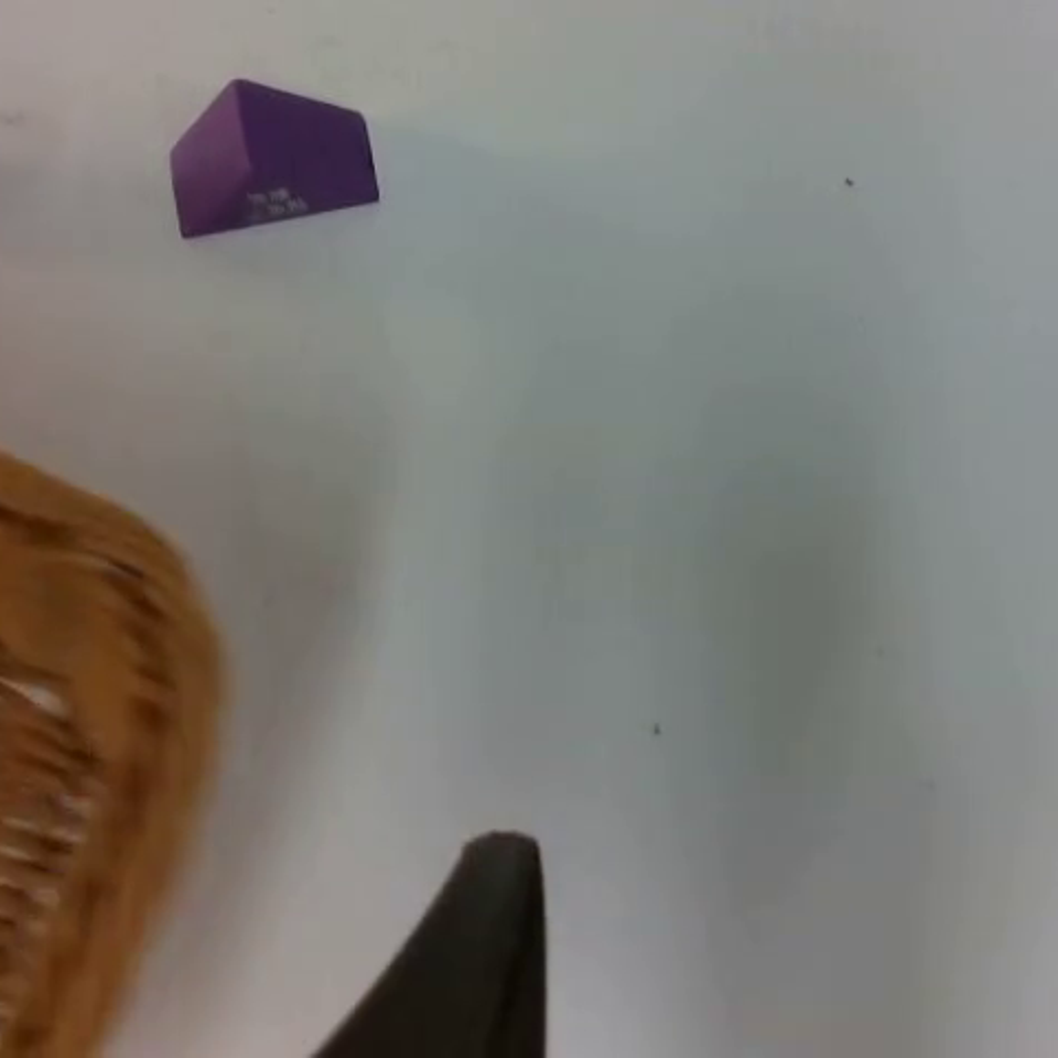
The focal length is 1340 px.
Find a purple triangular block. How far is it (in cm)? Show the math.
Position in the image: (274, 155)
Opposite edges: (169, 168), (366, 130)
Size in the image = √((366 − 169)² + (168 − 130)²) = 201 px
Real size ≈ 5.9 cm
Depth = focal length × real size ÷ size in the image = 1340 × 5.9 ÷ 201 = 39.3 cm
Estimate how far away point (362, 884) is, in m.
0.352
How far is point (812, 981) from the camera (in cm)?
34.2
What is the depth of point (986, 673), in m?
0.358
